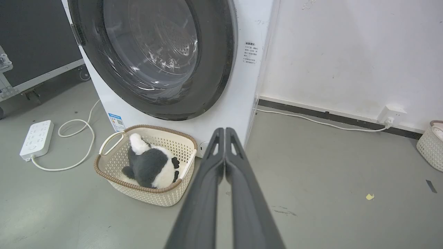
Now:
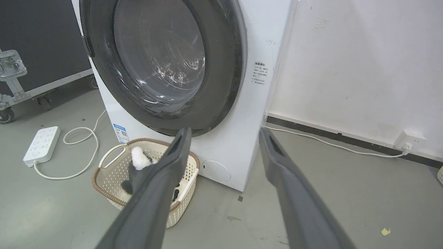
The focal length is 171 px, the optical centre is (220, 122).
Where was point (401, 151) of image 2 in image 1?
[384, 125]
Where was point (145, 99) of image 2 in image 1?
[140, 86]
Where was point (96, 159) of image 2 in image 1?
[93, 149]
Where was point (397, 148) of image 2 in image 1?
[380, 123]
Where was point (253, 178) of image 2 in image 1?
[248, 157]
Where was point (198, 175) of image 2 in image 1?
[196, 157]
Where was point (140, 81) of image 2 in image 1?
[133, 68]
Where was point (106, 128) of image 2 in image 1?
[100, 118]
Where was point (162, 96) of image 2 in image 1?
[156, 81]
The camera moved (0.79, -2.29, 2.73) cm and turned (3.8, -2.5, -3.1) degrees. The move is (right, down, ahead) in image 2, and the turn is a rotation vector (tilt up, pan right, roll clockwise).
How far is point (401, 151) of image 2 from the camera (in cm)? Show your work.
Same point in image 1: (384, 125)
Lens distortion: too large to triangulate
Estimated depth ≈ 81.4 cm
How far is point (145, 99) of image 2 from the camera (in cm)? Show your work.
Same point in image 1: (140, 86)
Lens distortion: small
Without the rotation = (140, 86) rotated by (-3.8, 2.5, 3.1) degrees = (152, 94)
Disparity in x = 152 - 145 = 7 px, too small to triangulate
Estimated depth ≈ 53.8 cm
